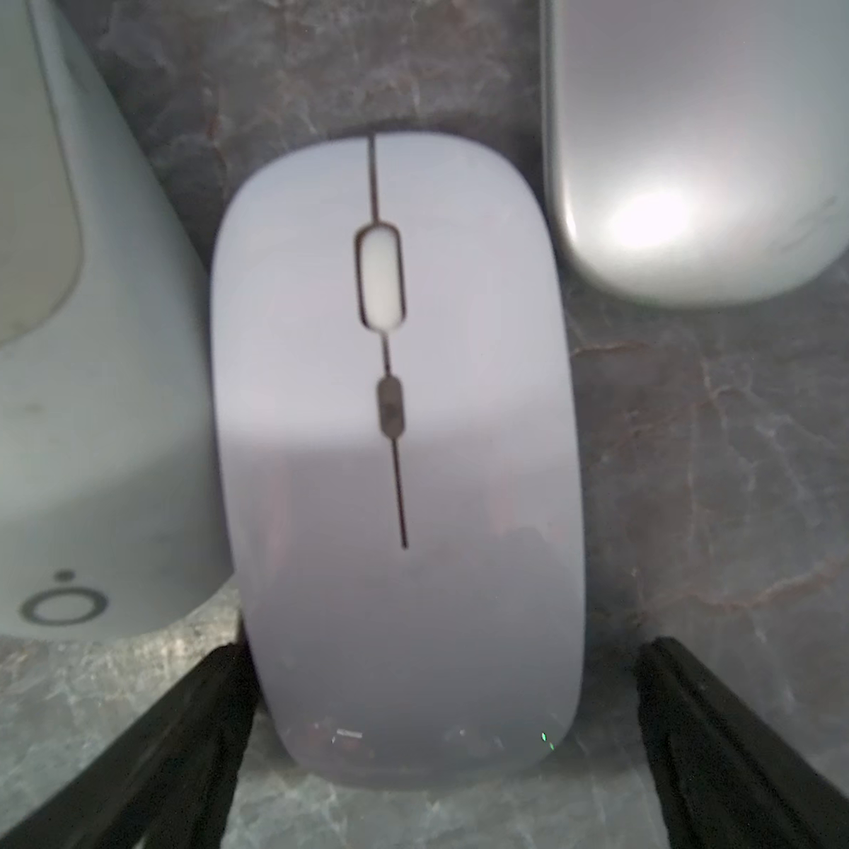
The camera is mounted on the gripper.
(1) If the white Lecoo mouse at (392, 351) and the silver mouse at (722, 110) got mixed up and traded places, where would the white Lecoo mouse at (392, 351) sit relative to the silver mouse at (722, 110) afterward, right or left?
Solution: right
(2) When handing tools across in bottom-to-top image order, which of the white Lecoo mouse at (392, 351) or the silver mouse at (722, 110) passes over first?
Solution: the white Lecoo mouse
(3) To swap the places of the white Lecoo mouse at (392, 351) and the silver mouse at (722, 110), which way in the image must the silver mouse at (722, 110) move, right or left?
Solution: left
